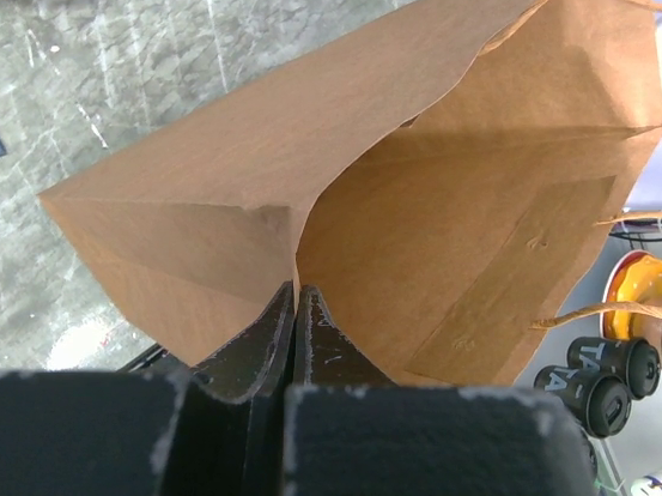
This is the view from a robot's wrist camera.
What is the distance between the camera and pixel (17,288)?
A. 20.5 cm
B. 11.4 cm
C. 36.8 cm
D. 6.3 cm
C
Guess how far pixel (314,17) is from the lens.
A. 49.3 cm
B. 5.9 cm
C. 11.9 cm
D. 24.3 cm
A
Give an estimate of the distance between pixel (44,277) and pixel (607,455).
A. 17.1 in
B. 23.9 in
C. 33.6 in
C
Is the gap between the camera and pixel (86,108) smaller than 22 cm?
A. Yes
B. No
B
